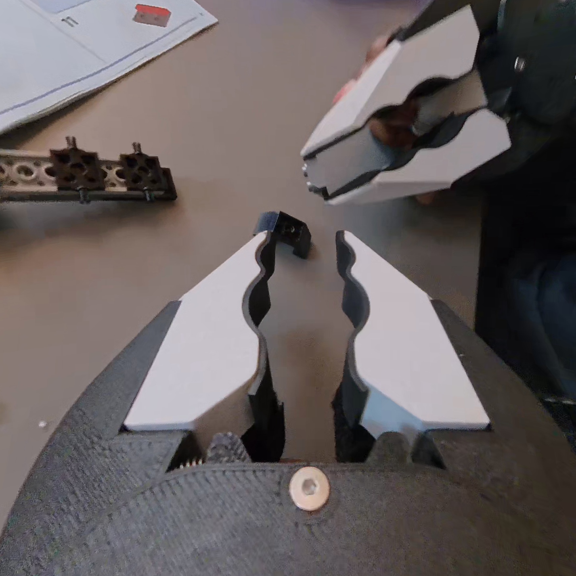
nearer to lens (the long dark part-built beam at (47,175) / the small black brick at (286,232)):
The long dark part-built beam
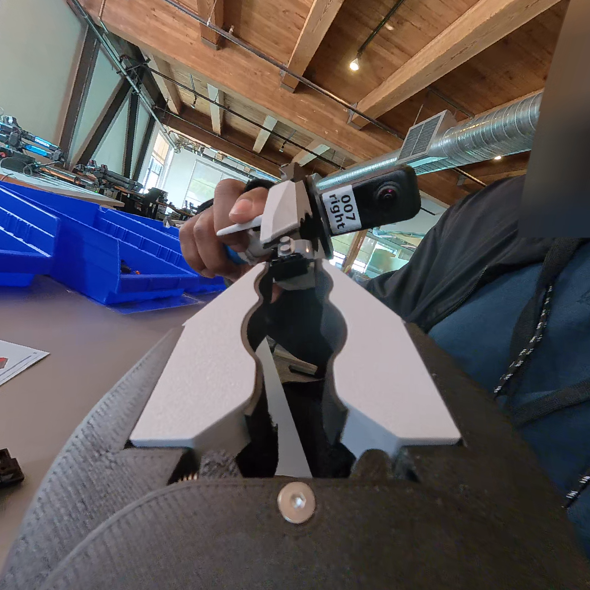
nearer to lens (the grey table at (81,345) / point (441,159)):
The grey table at (81,345)
